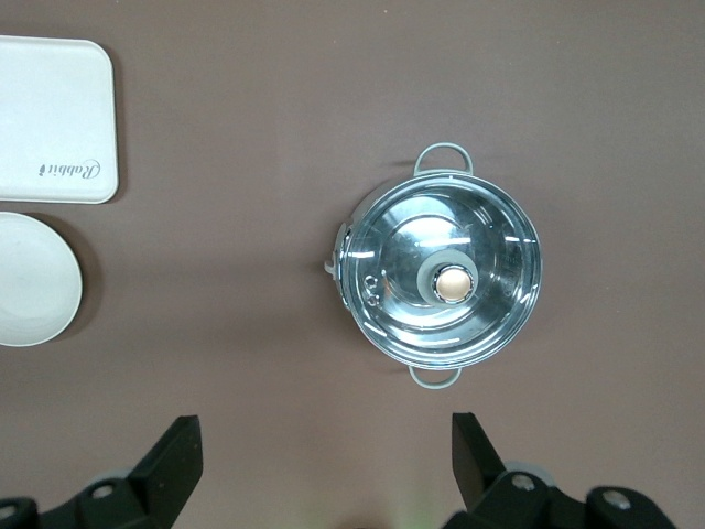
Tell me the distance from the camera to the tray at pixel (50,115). Approximately 23.5 inches
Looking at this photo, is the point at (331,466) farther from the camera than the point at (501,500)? Yes
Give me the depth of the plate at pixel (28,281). Approximately 25.0 inches
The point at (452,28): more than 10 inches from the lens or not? Yes
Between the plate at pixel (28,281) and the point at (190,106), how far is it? Approximately 14.2 inches
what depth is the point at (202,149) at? Approximately 24.0 inches
